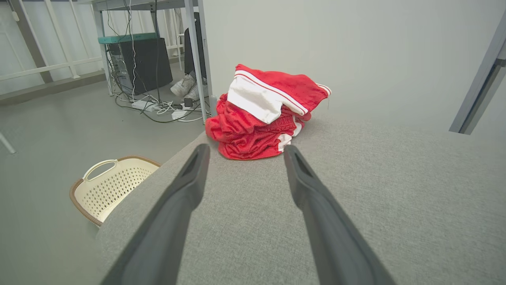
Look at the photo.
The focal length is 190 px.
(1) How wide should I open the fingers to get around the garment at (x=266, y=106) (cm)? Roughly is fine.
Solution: About 15 centimetres.
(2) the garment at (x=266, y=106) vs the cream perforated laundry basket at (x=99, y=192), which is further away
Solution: It would be the cream perforated laundry basket.
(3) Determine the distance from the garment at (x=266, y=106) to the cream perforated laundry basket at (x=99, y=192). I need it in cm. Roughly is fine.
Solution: It comes to 62 centimetres.
